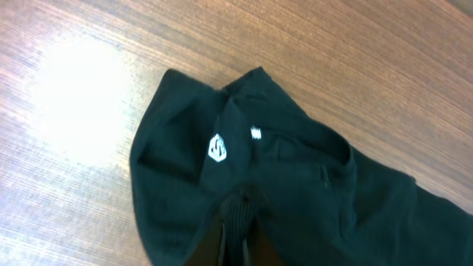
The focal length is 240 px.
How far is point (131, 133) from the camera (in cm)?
21.3
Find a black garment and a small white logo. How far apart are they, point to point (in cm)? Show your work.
Black garment: at (344, 213), depth ≈ 23.6 cm
Small white logo: at (217, 151), depth ≈ 21.2 cm
Gap across the image ≈ 13.8 cm
Depth gap = 23.6 − 21.2 = 2.4 cm
Straight-line distance = √(gap across the image² + depth gap²) = √(13.8² + 2.4²) = 14.0 cm
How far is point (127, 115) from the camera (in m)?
0.21
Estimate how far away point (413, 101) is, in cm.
29.0
